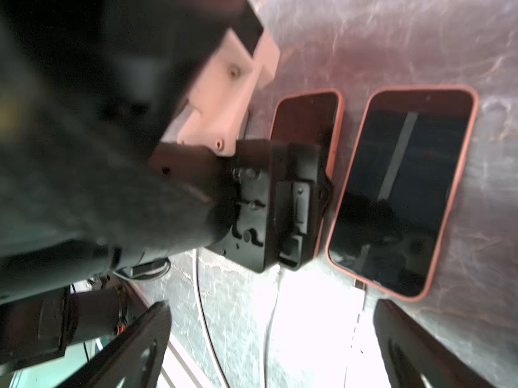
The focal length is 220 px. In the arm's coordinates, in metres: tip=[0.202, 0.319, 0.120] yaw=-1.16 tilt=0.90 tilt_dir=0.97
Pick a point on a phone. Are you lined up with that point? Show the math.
Phone: pixel (407, 159)
Going straight down, the gripper lands at: (342, 286)
Gap right in the image ≈ 0.059 m
Gap up in the image ≈ 0.092 m
Image right, in the arm's axes = (cos(yaw), sin(yaw)) = (cos(-1.16), sin(-1.16)) = (0.399, -0.917)
Image up, in the arm's axes = (-sin(yaw), cos(yaw)) = (0.917, 0.399)
Move = gap right × image right + gap up × image up = 0.059 × (0.399, -0.917) + 0.092 × (0.917, 0.399) = (0.108, -0.017) m
New position = tip + move = (0.202, 0.319) + (0.108, -0.017) = (0.310, 0.302) m
Distance to move = √(0.108² + (-0.017)²) = 0.109 m
Lined up (within 0.02 m)? 0.109 ≥ 0.02, so no
